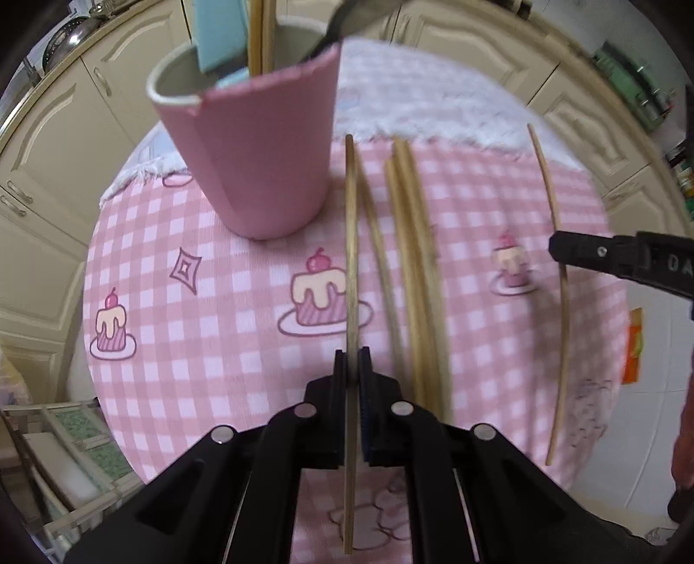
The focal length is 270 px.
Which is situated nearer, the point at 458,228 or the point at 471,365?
the point at 471,365

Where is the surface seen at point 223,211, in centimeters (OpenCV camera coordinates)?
(-6.9, -4.3, 12.9)

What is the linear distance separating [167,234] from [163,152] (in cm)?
8.8

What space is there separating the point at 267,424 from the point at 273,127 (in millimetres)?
99

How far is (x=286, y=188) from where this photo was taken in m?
0.118

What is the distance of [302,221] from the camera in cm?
15.7

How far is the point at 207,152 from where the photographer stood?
3.13 inches

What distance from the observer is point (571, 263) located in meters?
0.114

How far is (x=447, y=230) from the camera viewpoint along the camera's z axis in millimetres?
176

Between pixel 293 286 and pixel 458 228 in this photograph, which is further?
pixel 458 228

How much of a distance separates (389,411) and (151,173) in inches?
9.37

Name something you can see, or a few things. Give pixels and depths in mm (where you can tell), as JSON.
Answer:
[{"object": "pink gingham cloth", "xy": [208, 303], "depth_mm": 147}, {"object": "light blue utensil", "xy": [218, 32]}, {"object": "dark-handled utensil", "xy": [334, 31]}]

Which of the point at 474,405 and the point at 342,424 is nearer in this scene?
the point at 342,424

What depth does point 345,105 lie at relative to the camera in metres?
0.193

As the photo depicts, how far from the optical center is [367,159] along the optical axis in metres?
0.183

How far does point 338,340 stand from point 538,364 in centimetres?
15.4

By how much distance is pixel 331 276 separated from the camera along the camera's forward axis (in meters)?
0.160

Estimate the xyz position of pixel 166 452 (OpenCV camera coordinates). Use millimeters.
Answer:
(-120, 106, 120)
